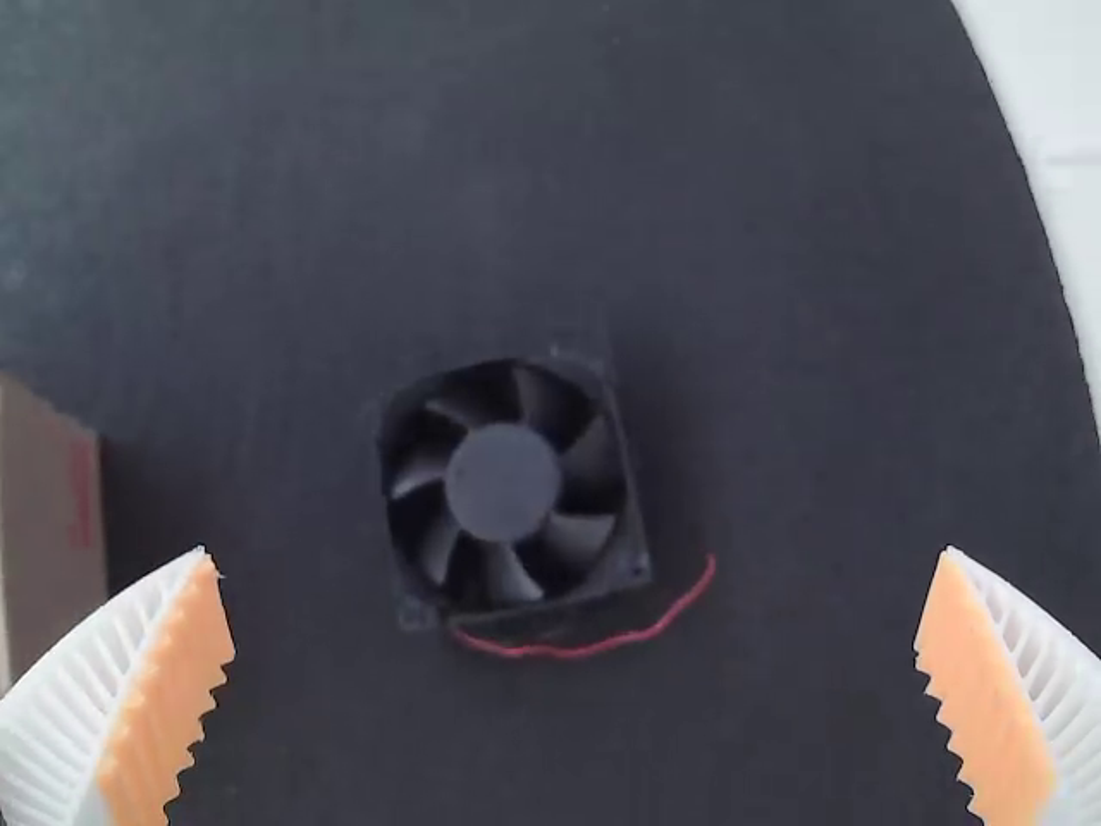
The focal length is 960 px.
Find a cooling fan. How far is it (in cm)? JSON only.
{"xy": [513, 517], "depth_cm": 33.8}
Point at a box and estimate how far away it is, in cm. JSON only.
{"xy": [52, 517], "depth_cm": 34.4}
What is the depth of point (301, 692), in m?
0.36
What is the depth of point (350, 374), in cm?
39.4
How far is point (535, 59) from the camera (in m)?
0.43
